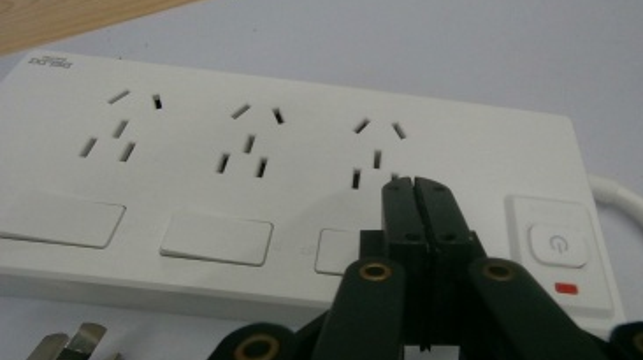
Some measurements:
If the robot turns its camera a little to the left, does the power strip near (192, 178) move toward the middle of the view?
a) yes b) no
Answer:
a) yes
In a horizontally flipped copy of this photo, which side of the power button near (557, 243) would the power strip be on: right or left?
a) left b) right
Answer:
b) right
If you rotated this photo by 180 degrees, would the power strip be the lower of the two, compared with the power button near (557, 243)?
a) yes b) no
Answer:
a) yes
